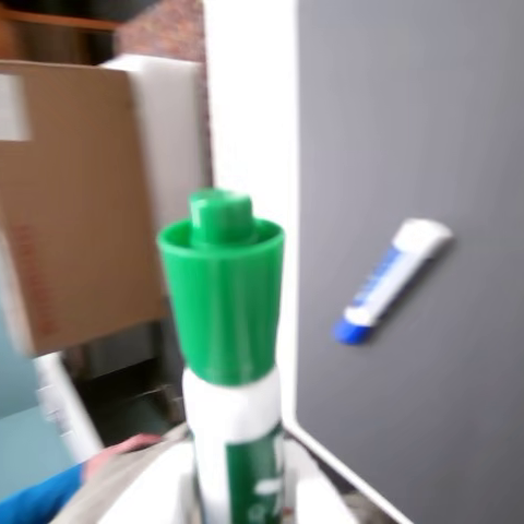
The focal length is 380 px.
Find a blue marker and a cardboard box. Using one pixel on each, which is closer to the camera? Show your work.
Blue marker: pixel (418, 239), depth ≈ 23.6 cm
Cardboard box: pixel (49, 133), depth ≈ 54.4 cm
Comparison: 23.6 < 54.4
Answer: blue marker
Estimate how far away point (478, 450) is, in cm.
24.9
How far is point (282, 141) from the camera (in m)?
0.338
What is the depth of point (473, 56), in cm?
20.4
